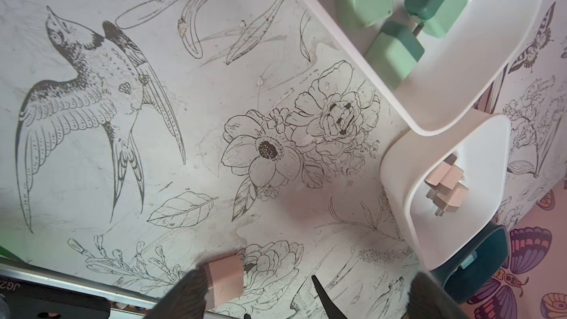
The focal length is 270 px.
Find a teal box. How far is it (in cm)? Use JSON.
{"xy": [393, 55], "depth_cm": 24.2}
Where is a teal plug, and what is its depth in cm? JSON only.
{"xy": [436, 2], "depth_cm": 23.5}
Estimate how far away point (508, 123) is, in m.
0.319
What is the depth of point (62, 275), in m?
0.224
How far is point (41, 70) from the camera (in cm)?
16.0
